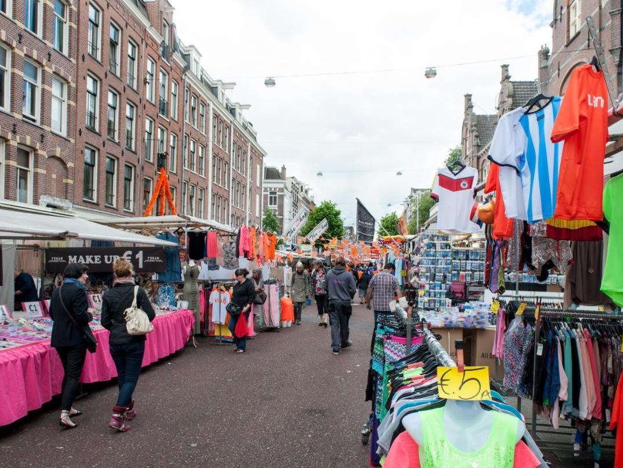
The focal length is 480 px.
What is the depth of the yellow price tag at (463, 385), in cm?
201.2
